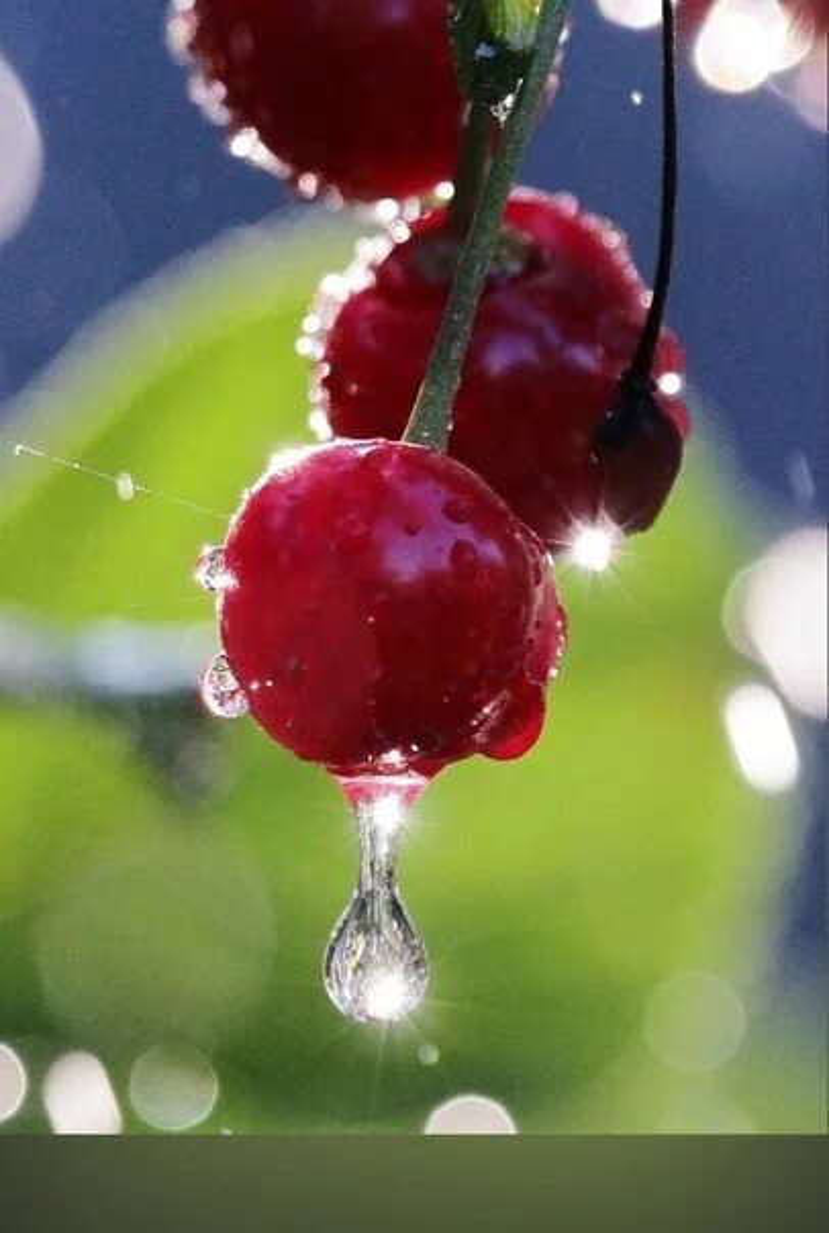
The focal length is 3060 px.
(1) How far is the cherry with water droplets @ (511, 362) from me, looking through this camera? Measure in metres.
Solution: about 0.157m
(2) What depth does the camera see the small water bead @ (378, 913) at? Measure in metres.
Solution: about 0.162m
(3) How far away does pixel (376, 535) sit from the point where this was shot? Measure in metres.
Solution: about 0.135m
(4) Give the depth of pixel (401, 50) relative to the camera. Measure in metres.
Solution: about 0.169m
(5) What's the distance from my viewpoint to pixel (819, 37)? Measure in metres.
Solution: about 0.194m
